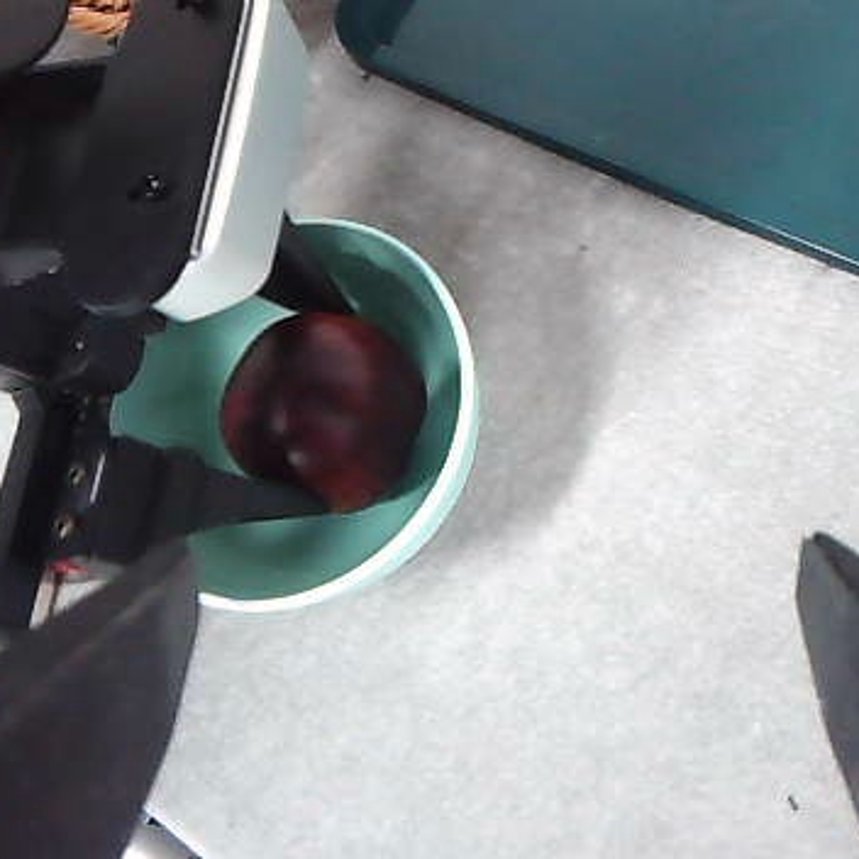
Compared with the right side of the image, does the left side show more or less of the dark tray at <833, 30>?

Less

To put the dark tray at <833, 30> dead centre, is aiming the camera a bit more to the left the correct fix?

No

Nudging the dark maroon plum sideways with fingers on its right side in the camera's view: away from the gripper or toward the gripper?

Away from the gripper

